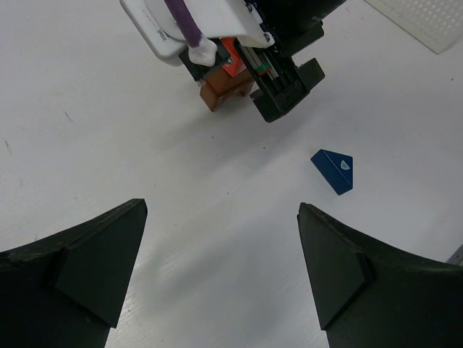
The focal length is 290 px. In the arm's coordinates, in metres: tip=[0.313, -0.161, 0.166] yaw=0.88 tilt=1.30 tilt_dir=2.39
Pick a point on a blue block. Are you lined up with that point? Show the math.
Blue block: pixel (335, 166)
Going straight down, the gripper lands at: (195, 252)
Offset right in the picture ≈ 0.150 m
Offset up in the picture ≈ 0.096 m
Picture right, in the arm's axes = (cos(yaw), sin(yaw)) = (cos(0.88), sin(0.88)) = (0.637, 0.771)
Picture up, in the arm's axes = (-sin(yaw), cos(yaw)) = (-0.771, 0.637)
Move = offset right × picture right + offset up × picture up = 0.150 × (0.637, 0.771) + 0.096 × (-0.771, 0.637) = (0.022, 0.177) m
Target = tip + move = (0.313, -0.161) + (0.022, 0.177) = (0.335, 0.016) m
Length of the move = √(0.022² + 0.177²) = 0.178 m
Lined up (within 0.02 m)? 0.178 ≥ 0.02, so no
